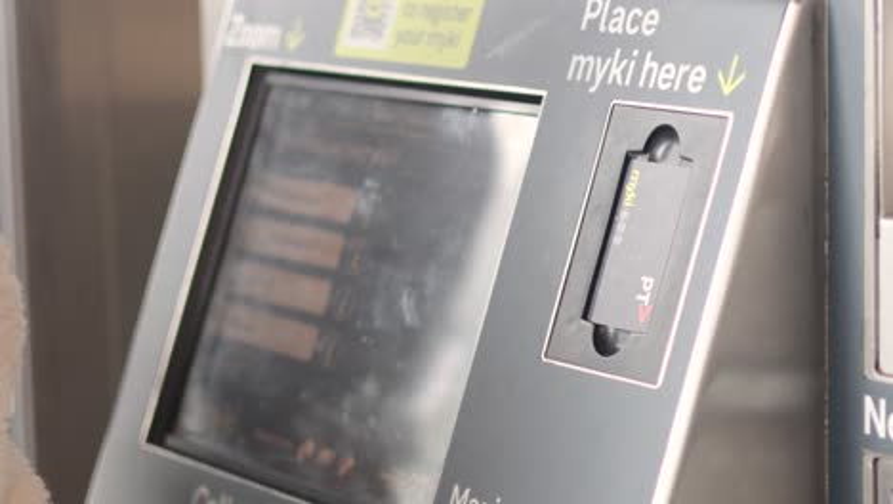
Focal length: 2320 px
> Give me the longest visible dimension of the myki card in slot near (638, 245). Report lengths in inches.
About 3.2 inches
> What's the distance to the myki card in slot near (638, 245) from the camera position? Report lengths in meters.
About 1.131 meters
